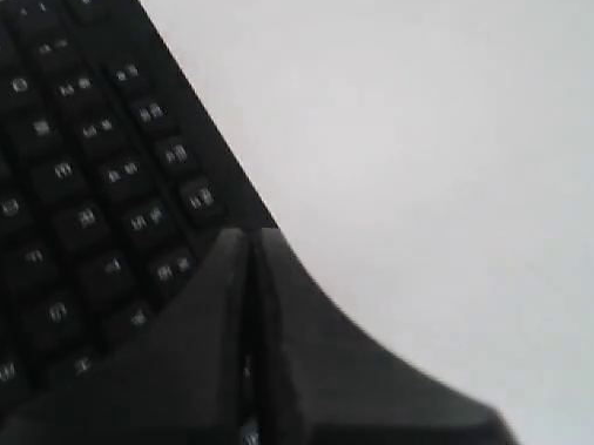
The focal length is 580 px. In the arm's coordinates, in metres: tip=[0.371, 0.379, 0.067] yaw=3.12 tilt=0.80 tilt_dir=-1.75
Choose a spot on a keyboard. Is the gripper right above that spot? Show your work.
Keyboard: pixel (56, 181)
Spot straight below the gripper: (198, 342)
Error right in the image ≈ -0.051 m
Error up in the image ≈ 0.047 m
Image right, in the arm's axes = (cos(yaw), sin(yaw)) = (cos(3.12), sin(3.12)) = (-1.000, 0.022)
Image up, in the arm's axes = (-sin(yaw), cos(yaw)) = (-0.022, -1.000)
Move = error right × image right + error up × image up = -0.051 × (-1.000, 0.022) + 0.047 × (-0.022, -1.000) = (0.050, -0.048) m
New position = tip + move = (0.371, 0.379) + (0.050, -0.048) = (0.421, 0.331) m
Distance to move = √(0.050² + (-0.048)²) = 0.069 m
Lined up (within 0.02 m)? 0.069 ≥ 0.02, so no
